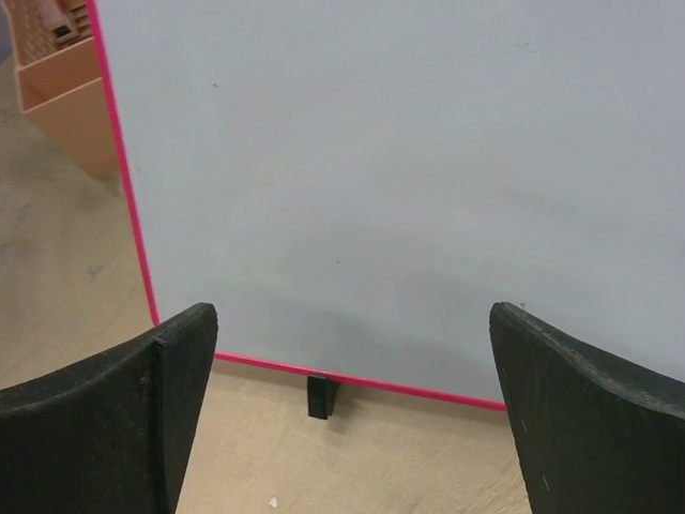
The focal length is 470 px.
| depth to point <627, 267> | 0.217 m |
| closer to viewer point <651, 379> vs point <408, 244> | point <651, 379> |
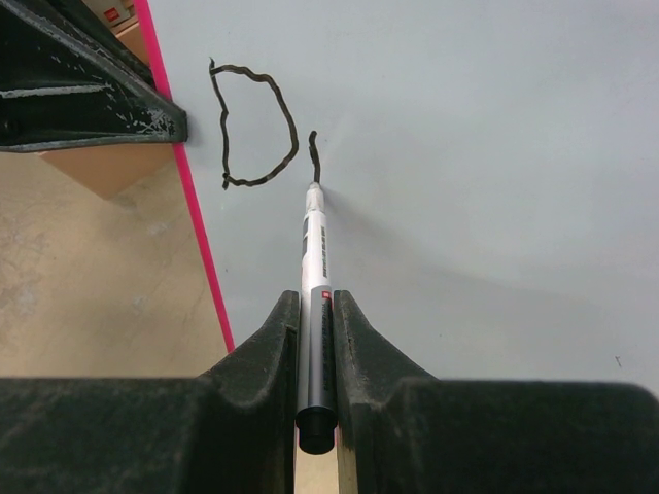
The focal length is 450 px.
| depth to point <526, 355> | 0.261 m |
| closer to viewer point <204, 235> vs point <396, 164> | point <396, 164> |
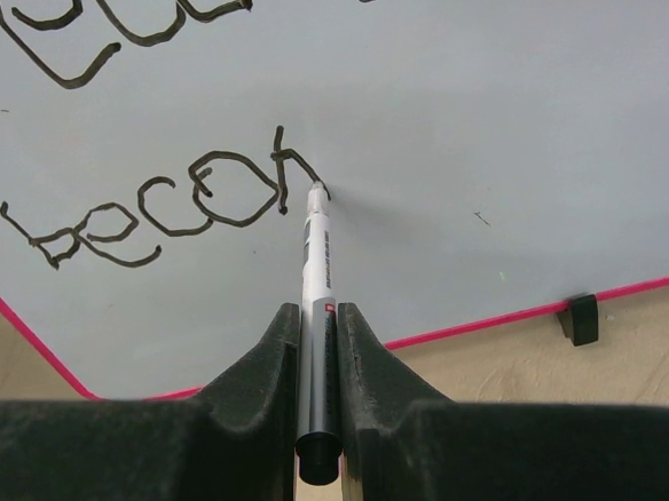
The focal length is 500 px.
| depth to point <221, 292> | 0.243 m |
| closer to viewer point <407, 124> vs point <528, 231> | point <407, 124> |
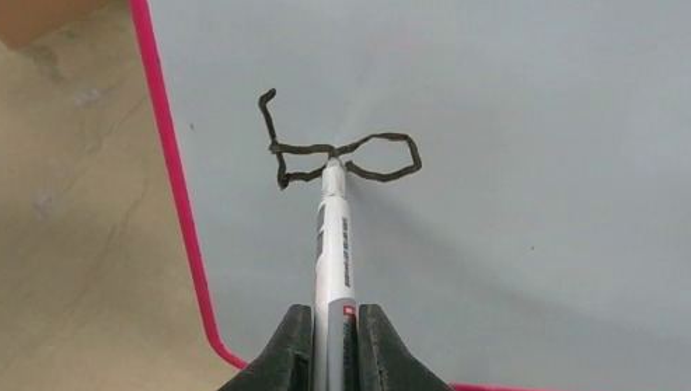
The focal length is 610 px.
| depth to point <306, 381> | 0.097 m |
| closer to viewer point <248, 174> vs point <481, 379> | point <248, 174> |
